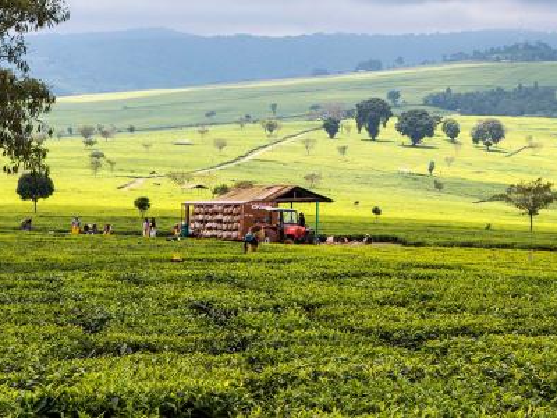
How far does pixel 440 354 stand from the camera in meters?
22.2

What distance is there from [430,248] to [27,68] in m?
32.6

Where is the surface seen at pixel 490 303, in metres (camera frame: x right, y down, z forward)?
(6.79, 3.02, 31.03)

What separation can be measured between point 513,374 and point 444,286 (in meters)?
17.6

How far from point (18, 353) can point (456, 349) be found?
9.81 metres

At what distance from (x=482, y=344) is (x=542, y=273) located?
1954 cm

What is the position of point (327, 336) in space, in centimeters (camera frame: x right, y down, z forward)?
(125, 322, 2481)

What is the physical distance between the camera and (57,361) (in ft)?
69.4

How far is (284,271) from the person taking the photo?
42383 millimetres

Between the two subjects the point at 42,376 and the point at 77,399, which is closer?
the point at 77,399

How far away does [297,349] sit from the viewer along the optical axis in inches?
890

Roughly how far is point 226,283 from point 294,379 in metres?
20.1

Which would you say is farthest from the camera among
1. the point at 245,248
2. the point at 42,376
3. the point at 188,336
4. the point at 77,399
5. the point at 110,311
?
the point at 245,248

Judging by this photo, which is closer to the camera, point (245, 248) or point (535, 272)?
point (535, 272)

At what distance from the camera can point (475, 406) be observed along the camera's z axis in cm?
1567

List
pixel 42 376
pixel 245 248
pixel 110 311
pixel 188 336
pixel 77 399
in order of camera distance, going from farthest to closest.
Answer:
pixel 245 248, pixel 110 311, pixel 188 336, pixel 42 376, pixel 77 399

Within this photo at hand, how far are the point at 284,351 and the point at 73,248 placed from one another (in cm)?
4051

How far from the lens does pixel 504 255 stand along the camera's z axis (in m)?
60.3

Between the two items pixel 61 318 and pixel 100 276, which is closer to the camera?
pixel 61 318

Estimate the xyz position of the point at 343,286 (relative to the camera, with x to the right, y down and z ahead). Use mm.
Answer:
(2406, 2872, 36467)

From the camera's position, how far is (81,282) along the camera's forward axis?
38.2 metres

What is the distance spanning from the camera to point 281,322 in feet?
88.0

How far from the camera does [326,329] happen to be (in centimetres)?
2573
